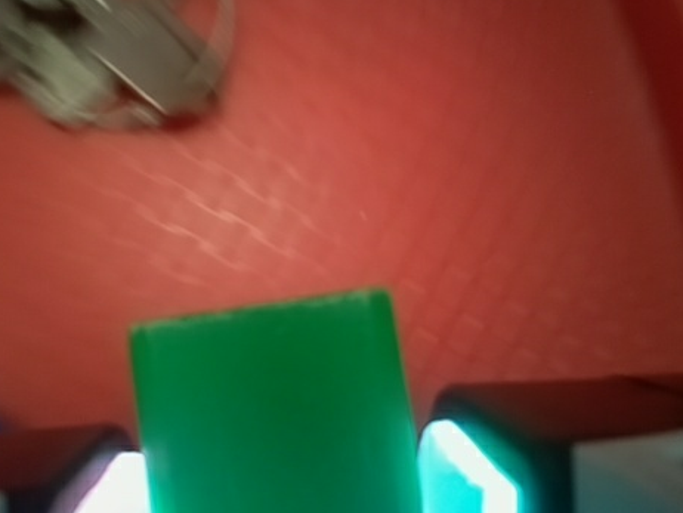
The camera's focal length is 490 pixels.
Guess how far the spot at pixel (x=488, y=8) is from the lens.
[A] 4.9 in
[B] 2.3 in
A

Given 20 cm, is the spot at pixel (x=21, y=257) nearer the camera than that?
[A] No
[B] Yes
B

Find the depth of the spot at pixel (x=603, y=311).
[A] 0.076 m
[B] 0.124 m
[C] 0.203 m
B

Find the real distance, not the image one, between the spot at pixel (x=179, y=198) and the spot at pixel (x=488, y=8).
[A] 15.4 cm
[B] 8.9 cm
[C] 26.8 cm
B

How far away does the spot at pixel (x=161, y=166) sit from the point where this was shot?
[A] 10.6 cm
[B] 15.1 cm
A

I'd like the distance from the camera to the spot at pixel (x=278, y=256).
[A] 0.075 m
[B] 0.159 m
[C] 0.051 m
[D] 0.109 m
D

